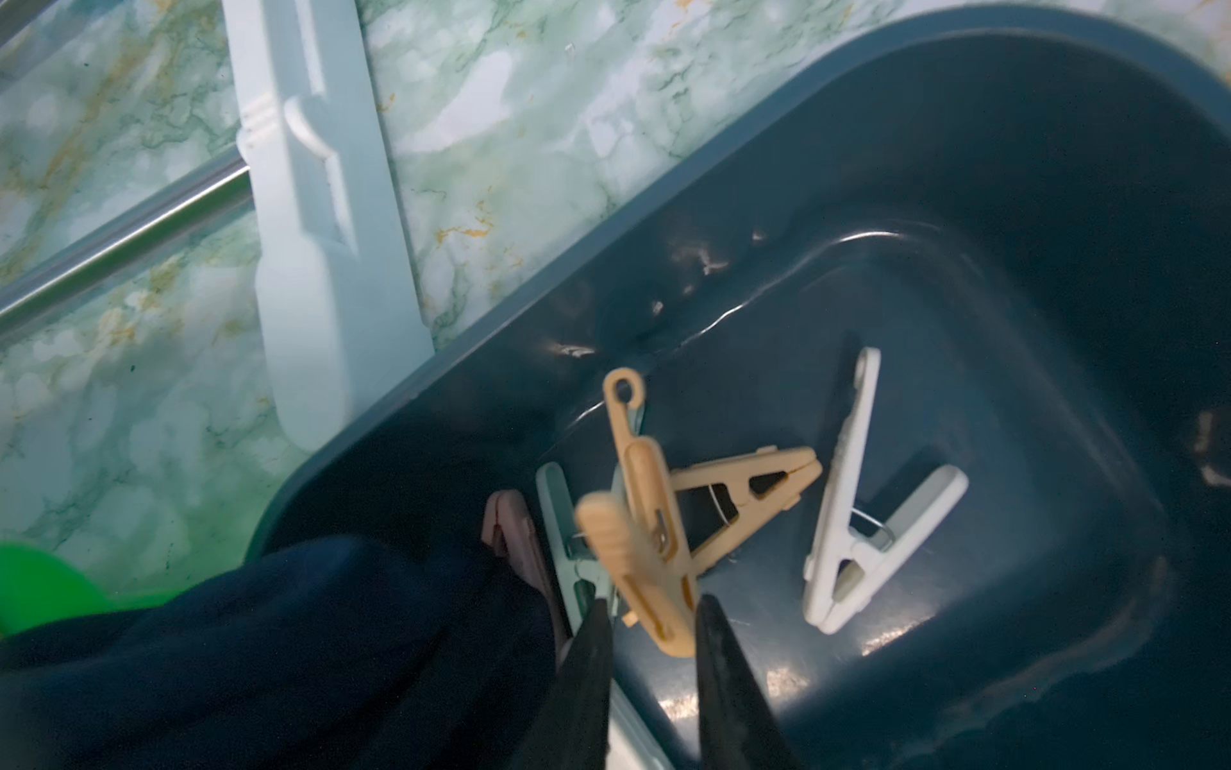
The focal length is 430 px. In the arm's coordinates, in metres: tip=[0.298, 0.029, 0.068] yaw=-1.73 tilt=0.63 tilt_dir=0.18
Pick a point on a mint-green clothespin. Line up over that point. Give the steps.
Mint-green clothespin: pixel (562, 527)
Going straight down, the gripper lands at: (642, 620)
Gap right in the picture ≈ -0.036 m
Gap up in the picture ≈ 0.009 m
Picture right, in the arm's axes = (cos(yaw), sin(yaw)) = (cos(-1.73), sin(-1.73)) = (-0.159, -0.987)
Picture up, in the arm's axes = (-sin(yaw), cos(yaw)) = (0.987, -0.159)
Move = gap right · picture right + gap up · picture up = -0.036 · (-0.159, -0.987) + 0.009 · (0.987, -0.159) = (0.015, 0.034) m
Goal = tip + move = (0.298, 0.029) + (0.015, 0.034) = (0.313, 0.063) m
Distance to move = √(0.015² + 0.034²) = 0.037 m
Lined up already (within 0.02 m)? 0.037 ≥ 0.02, so no
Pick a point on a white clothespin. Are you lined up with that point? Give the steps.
White clothespin: pixel (835, 513)
Going straight down, the gripper lands at: (642, 620)
Gap right in the picture ≈ 0.048 m
Gap up in the picture ≈ 0.018 m
Picture right, in the arm's axes = (cos(yaw), sin(yaw)) = (cos(-1.73), sin(-1.73)) = (-0.159, -0.987)
Picture up, in the arm's axes = (-sin(yaw), cos(yaw)) = (0.987, -0.159)
Move = gap right · picture right + gap up · picture up = 0.048 · (-0.159, -0.987) + 0.018 · (0.987, -0.159) = (0.010, -0.050) m
Goal = tip + move = (0.298, 0.029) + (0.010, -0.050) = (0.308, -0.021) m
Distance to move = √(0.010² + (-0.050)²) = 0.051 m
Lined up (within 0.02 m)? 0.051 ≥ 0.02, so no
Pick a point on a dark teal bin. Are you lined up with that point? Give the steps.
Dark teal bin: pixel (1000, 199)
Going straight down, the gripper lands at: (642, 620)
Gap right in the picture ≈ 0.090 m
Gap up in the picture ≈ 0.097 m
Picture right, in the arm's axes = (cos(yaw), sin(yaw)) = (cos(-1.73), sin(-1.73)) = (-0.159, -0.987)
Picture up, in the arm's axes = (-sin(yaw), cos(yaw)) = (0.987, -0.159)
Move = gap right · picture right + gap up · picture up = 0.090 · (-0.159, -0.987) + 0.097 · (0.987, -0.159) = (0.081, -0.104) m
Goal = tip + move = (0.298, 0.029) + (0.081, -0.104) = (0.379, -0.075) m
Distance to move = √(0.081² + (-0.104)²) = 0.132 m
Lined up (within 0.02 m)? 0.132 ≥ 0.02, so no
